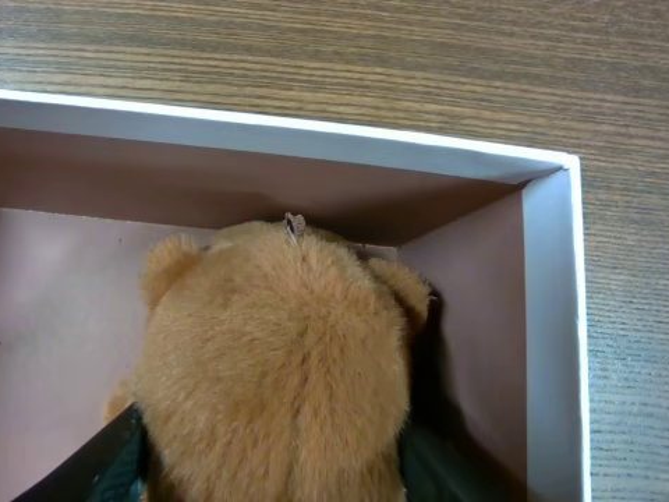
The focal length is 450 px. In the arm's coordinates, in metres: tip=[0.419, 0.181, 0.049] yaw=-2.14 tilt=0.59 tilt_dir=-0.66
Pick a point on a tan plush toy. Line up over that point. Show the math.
Tan plush toy: at (268, 389)
Spot straight below the gripper: (276, 415)
Error right in the picture ~ -0.002 m
Error up in the picture ~ 0.008 m
Picture right, in the arm's axes = (cos(yaw), sin(yaw)) = (cos(-2.14), sin(-2.14)) = (-0.539, -0.842)
Picture up, in the arm's axes = (-sin(yaw), cos(yaw)) = (0.842, -0.539)
Move = error right * picture right + error up * picture up = -0.002 * (-0.539, -0.842) + 0.008 * (0.842, -0.539) = (0.008, -0.003) m
Goal = tip + move = (0.419, 0.181) + (0.008, -0.003) = (0.427, 0.178) m
Length of the move = sqrt(0.008**2 + (-0.003)**2) = 0.009 m
Lined up to begin with (within 0.02 m)? 0.009 < 0.02, so yes
